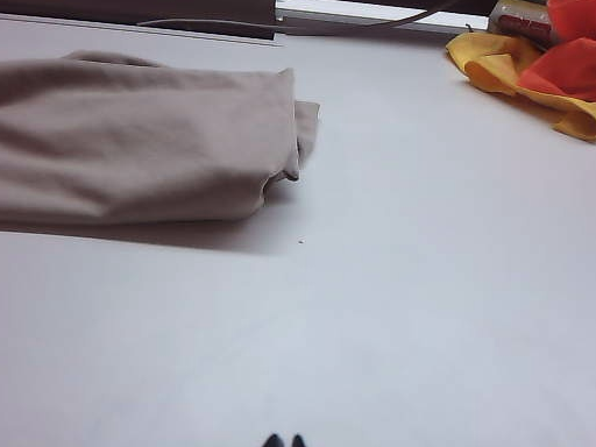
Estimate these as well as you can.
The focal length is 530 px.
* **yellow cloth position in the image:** (511, 76)
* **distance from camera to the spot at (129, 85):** 451mm
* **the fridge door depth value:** Not in view
